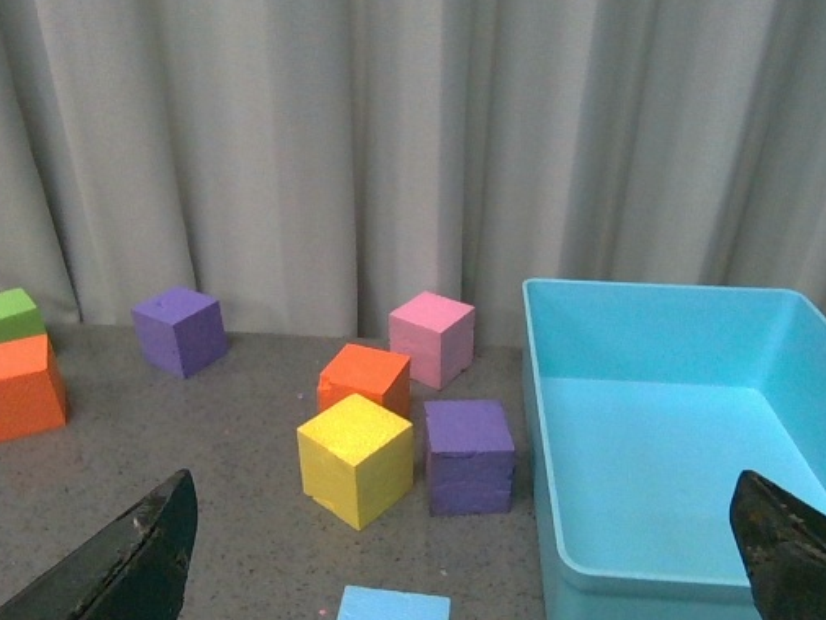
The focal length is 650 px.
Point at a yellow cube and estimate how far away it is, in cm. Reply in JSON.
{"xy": [355, 447], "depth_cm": 44.3}
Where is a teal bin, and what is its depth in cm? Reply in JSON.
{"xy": [663, 390], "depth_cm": 60.7}
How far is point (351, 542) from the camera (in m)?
0.450
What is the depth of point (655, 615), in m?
0.316
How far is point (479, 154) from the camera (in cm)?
62.1
